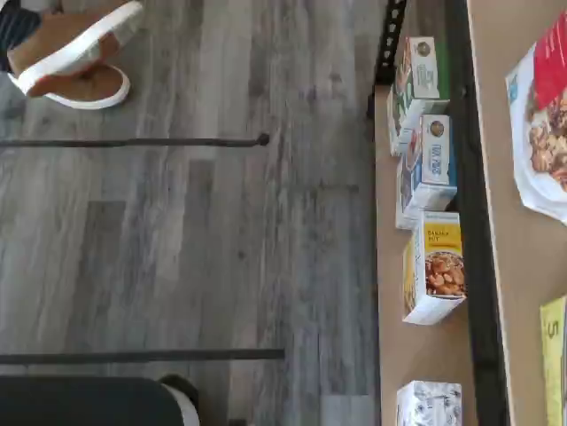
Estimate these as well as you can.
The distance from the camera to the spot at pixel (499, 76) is 55.0 centimetres.
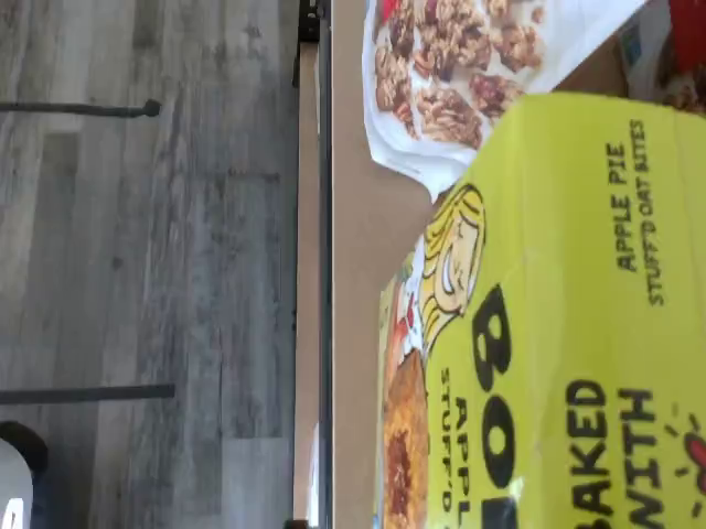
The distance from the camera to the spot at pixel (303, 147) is 104.3 centimetres.
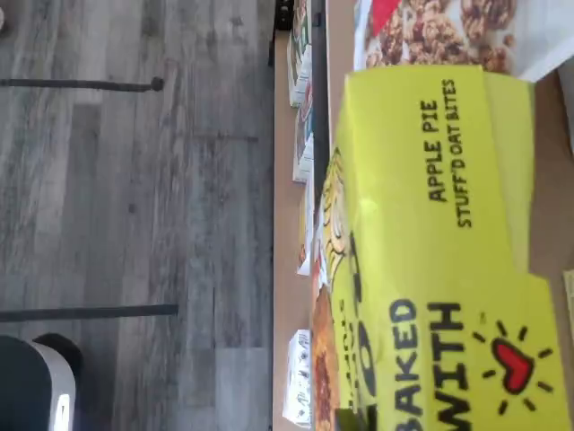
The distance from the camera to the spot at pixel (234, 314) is 100.8 centimetres.
